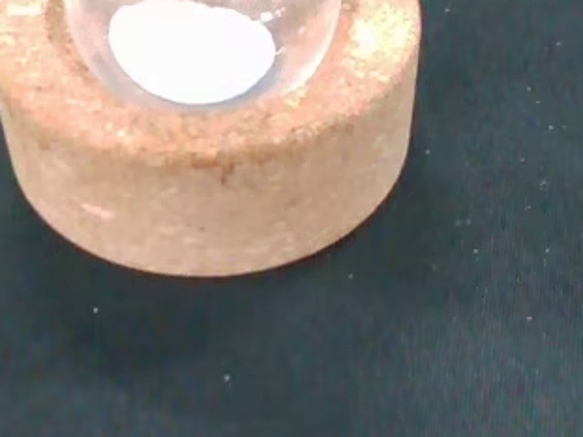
how far away is the spot at pixel (64, 137) from the camera in this shot
[centimeters] Roughly is fine. Tell me briefly. Approximately 18 centimeters.
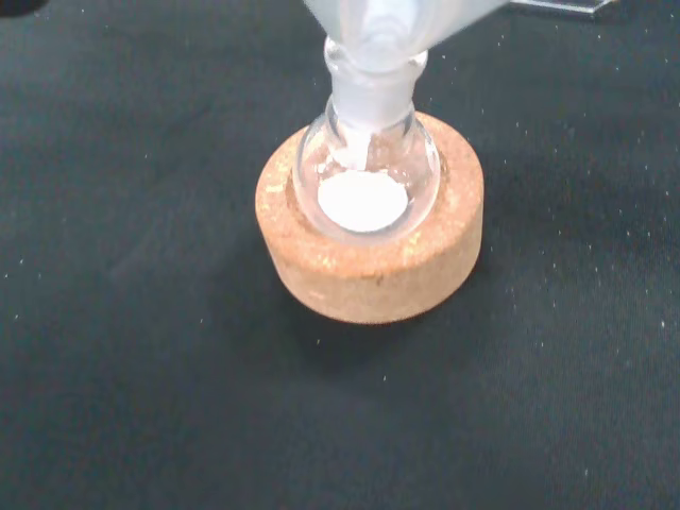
how far away is the round-bottom flask seen at (367, 176) from the camera in this shot
[centimeters] Roughly is fine. Tell me briefly. Approximately 21 centimeters.
